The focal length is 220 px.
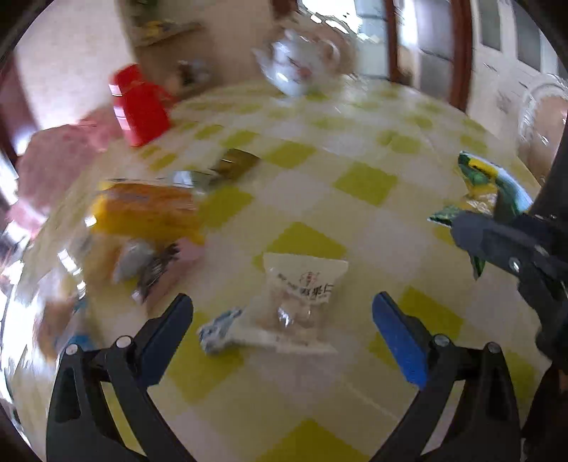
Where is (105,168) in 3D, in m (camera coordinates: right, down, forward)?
(-0.509, -0.187, 0.454)

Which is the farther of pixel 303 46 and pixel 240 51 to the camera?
pixel 240 51

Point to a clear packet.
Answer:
[302,302]

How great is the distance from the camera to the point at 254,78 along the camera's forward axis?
3.542 ft

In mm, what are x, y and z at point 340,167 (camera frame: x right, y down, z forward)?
(64, -74, 232)

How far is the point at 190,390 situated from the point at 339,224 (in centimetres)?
17.4

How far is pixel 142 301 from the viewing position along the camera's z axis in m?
0.152

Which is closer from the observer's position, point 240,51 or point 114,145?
point 114,145

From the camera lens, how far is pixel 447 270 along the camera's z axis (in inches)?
5.26

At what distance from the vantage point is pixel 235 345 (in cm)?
13.1

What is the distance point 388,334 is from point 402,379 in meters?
0.049

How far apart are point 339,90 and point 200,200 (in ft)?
1.433

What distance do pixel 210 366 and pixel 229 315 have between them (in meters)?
0.041

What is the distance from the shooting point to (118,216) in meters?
0.147

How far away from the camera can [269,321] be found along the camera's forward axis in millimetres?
123

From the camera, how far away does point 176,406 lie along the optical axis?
0.338 feet

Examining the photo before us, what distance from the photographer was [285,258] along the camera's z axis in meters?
0.159

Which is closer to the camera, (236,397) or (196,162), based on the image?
(236,397)
